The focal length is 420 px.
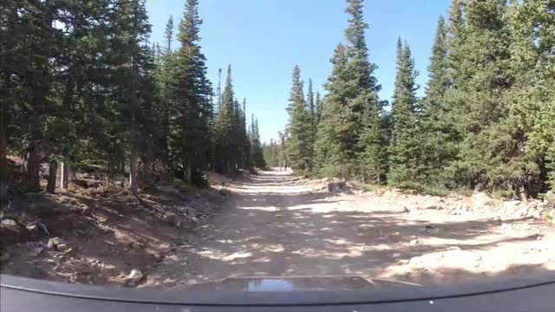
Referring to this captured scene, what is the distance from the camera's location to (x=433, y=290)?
239 centimetres

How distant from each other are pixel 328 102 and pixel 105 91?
3315 centimetres

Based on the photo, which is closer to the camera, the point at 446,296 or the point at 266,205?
the point at 446,296

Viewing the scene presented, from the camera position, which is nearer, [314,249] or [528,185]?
[314,249]

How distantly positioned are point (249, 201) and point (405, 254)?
16.3 metres

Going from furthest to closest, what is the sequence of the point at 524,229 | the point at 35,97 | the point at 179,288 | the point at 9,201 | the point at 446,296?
1. the point at 524,229
2. the point at 35,97
3. the point at 9,201
4. the point at 179,288
5. the point at 446,296

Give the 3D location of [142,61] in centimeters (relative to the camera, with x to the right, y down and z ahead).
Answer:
(-642, -448, 2017)

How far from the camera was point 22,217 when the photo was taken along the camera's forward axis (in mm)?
6543

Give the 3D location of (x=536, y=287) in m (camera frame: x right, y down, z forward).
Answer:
(1.48, 0.75, 2.43)

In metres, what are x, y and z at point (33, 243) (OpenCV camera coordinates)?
(-3.78, 1.36, 6.56)

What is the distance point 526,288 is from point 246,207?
67.0 feet

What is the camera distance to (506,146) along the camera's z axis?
21.3 m

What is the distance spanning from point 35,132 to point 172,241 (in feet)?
20.3

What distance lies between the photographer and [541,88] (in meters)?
16.1

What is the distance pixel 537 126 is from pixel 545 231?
5.04 m

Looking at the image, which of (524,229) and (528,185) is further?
(528,185)

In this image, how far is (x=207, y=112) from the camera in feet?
110

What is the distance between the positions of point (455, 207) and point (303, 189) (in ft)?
60.4

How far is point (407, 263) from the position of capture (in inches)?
372

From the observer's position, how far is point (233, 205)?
77.3 feet

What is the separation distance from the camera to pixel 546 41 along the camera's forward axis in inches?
639

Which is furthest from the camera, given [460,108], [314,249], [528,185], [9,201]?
[460,108]

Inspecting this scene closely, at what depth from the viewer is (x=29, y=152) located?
802 cm
